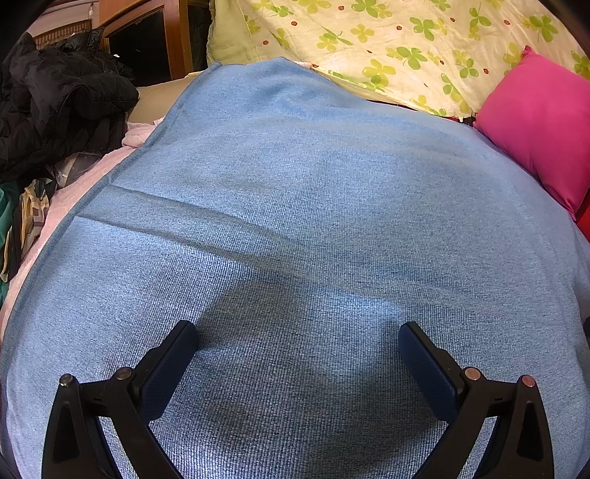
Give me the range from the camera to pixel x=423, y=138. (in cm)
The depth is 28.2 centimetres.
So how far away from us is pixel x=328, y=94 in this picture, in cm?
Somewhere near 38.6 centimetres.
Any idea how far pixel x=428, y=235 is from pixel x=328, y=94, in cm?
Roughly 36.4 centimetres.
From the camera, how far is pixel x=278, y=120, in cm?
The depth is 31.4 centimetres.
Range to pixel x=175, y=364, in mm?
About 75 millimetres from the camera.
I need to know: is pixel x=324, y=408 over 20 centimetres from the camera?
no
